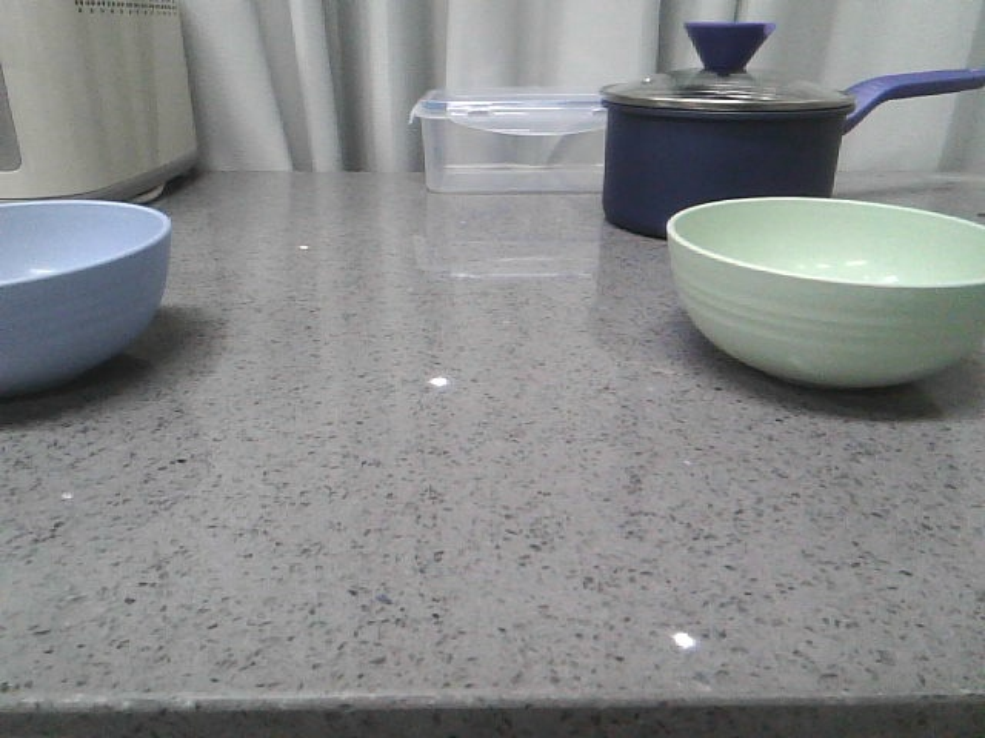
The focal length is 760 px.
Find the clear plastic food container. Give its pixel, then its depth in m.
(525, 140), 0.815 m
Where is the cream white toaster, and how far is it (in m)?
(100, 93), 0.522 m
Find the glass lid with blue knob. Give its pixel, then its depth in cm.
(728, 48), 50.3 cm
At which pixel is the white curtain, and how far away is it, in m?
(283, 85), 0.789 m
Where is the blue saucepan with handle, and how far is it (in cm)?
(704, 132), 47.3 cm
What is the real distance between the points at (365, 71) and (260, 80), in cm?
10.6
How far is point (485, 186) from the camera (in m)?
0.644
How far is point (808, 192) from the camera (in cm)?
49.6
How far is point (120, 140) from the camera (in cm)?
54.8
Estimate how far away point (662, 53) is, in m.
0.752
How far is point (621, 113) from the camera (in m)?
0.508
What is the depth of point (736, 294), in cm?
27.7
